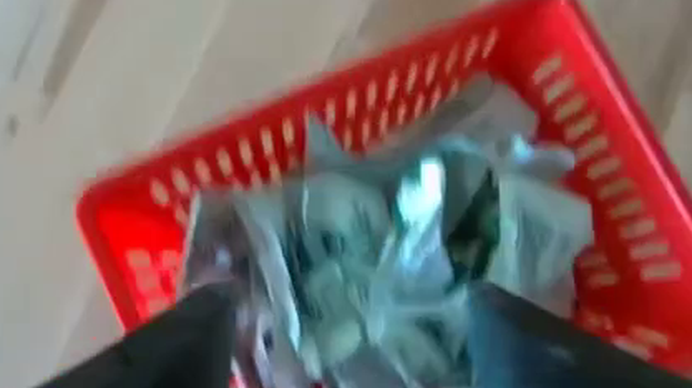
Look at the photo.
what's the side-to-side gap from the fingers to the red basket at <664, 300>
Report lengths in centimetres. A rough figure will do.
Answer:
right: 9cm
After going 1.9cm forward, am I still short of the red basket at <664, 300>? Return a boolean.
Answer:
true
